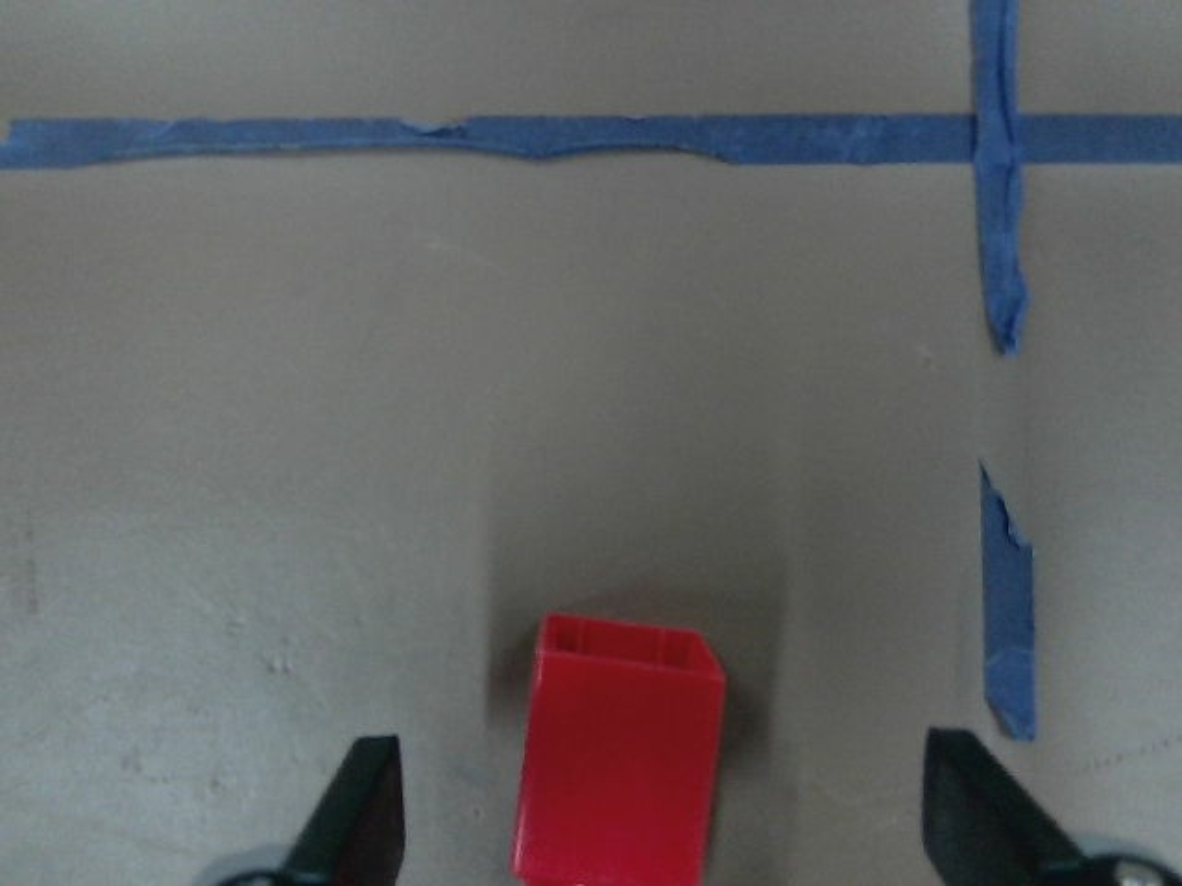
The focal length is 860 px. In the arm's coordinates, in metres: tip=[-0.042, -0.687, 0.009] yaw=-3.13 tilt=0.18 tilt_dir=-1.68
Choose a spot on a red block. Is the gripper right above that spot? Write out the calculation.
Red block: at (621, 768)
Spot straight below the gripper: (657, 752)
Error right in the picture ≈ -0.008 m
Error up in the picture ≈ 0.003 m
Picture right, in the arm's axes = (cos(yaw), sin(yaw)) = (cos(-3.13), sin(-3.13)) = (-1.000, -0.012)
Picture up, in the arm's axes = (-sin(yaw), cos(yaw)) = (0.012, -1.000)
Move = error right · picture right + error up · picture up = -0.008 · (-1.000, -0.012) + 0.003 · (0.012, -1.000) = (0.008, -0.003) m
Goal = tip + move = (-0.042, -0.687) + (0.008, -0.003) = (-0.034, -0.690) m
Distance to move = √(0.008² + (-0.003)²) = 0.009 m
Lined up (within 0.02 m)? 0.009 < 0.02, so yes
